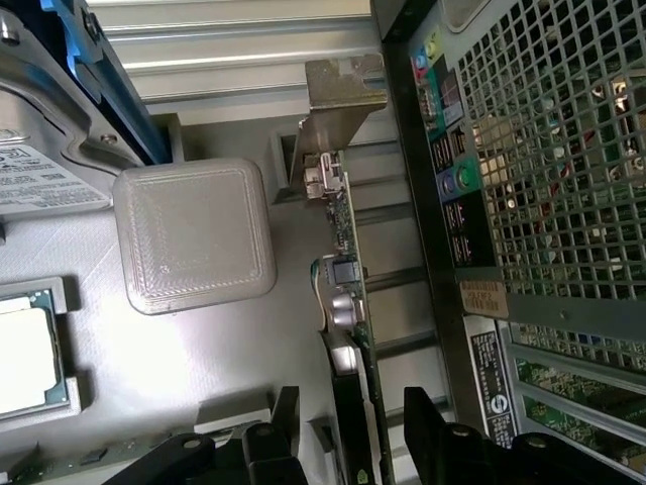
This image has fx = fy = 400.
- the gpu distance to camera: 14 cm
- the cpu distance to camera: 18 cm
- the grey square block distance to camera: 7 cm
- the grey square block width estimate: 3 cm
